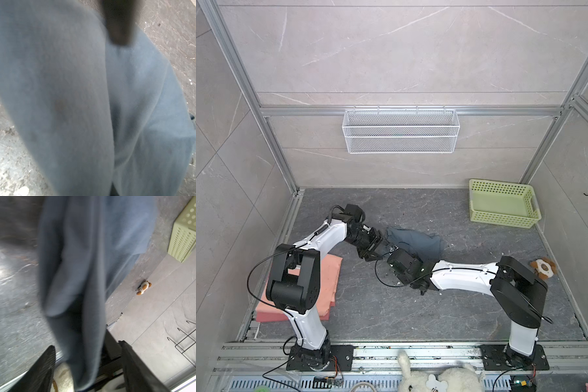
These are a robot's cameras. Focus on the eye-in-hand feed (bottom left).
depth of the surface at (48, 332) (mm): 236
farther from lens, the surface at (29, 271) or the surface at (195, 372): surface at (195, 372)
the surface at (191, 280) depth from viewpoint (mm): 626
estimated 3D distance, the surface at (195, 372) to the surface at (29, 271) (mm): 907
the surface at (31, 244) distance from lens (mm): 102
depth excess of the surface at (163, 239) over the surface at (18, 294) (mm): 280
